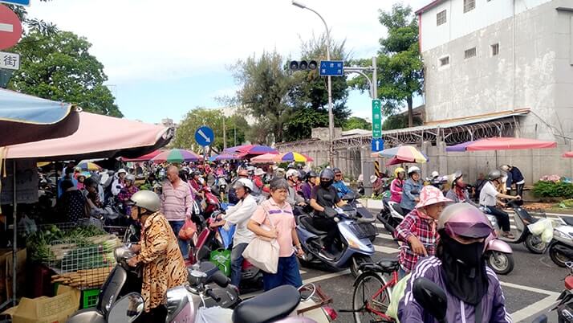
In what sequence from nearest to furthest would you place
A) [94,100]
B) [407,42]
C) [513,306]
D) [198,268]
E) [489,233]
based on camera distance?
1. [489,233]
2. [198,268]
3. [513,306]
4. [407,42]
5. [94,100]

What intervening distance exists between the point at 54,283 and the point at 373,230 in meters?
4.54

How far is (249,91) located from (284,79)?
3282mm

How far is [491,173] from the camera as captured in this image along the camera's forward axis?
846 cm

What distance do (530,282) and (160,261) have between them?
5.51 m

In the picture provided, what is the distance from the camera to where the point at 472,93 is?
73.9ft

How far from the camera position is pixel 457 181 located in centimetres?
839

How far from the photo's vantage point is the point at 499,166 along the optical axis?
17969 millimetres

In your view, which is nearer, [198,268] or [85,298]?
[198,268]

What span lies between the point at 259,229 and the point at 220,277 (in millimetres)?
1147

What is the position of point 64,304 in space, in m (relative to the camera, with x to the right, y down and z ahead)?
(-2.18, 1.41, 4.25)

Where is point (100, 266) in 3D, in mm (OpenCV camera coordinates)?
(-1962, 1106, 4562)

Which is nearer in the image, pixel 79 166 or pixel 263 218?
pixel 263 218

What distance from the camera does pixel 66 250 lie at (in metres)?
4.61

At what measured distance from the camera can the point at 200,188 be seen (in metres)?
11.2

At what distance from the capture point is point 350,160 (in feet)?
87.3

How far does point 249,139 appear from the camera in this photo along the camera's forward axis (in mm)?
38906

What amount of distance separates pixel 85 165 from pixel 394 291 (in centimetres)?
2100

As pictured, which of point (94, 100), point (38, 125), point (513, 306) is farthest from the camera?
point (94, 100)

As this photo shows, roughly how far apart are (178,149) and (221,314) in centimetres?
1412

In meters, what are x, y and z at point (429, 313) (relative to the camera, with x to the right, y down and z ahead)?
(0.69, 0.74, 2.09)

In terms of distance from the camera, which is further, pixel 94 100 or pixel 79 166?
pixel 94 100

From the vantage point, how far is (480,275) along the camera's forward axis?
2.15 metres
